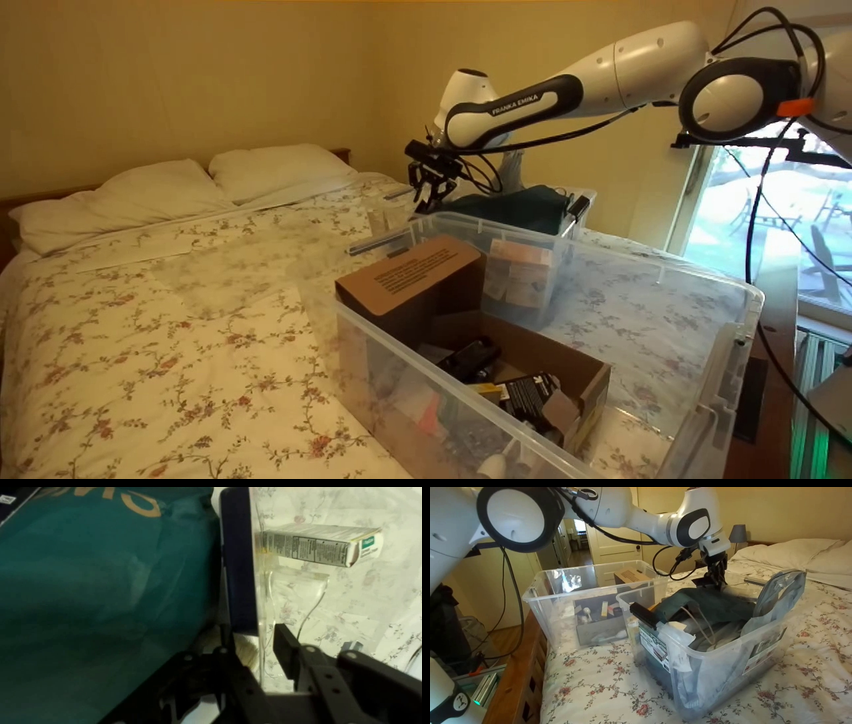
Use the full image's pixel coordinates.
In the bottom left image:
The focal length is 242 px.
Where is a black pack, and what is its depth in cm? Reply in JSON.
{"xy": [239, 559], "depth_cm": 14.6}
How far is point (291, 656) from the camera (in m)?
0.135
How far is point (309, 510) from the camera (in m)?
0.411
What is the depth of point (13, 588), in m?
0.096
